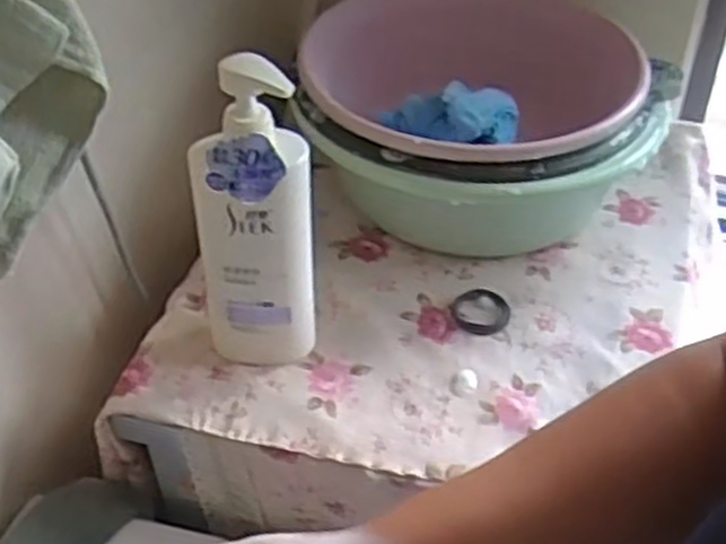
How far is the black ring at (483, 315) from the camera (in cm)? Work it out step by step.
Edges: (449, 309), (510, 309)
Real span ≈ 5.8 cm
Span in the image = 510 - 449 = 61 px
Focal length ≈ 870 px
Distance from the camera = focal length * real span / span in the image = 870 * 5.8 / 61 = 82.7 cm
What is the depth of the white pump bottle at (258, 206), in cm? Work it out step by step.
Edges: (247, 50), (260, 364)
Real span ≈ 24.6 cm
Span in the image = sqrt((260 - 247)^2 + (364 - 50)^2) = 314 px
Distance from the camera = focal length * real span / span in the image = 870 * 24.6 / 314 = 68.2 cm
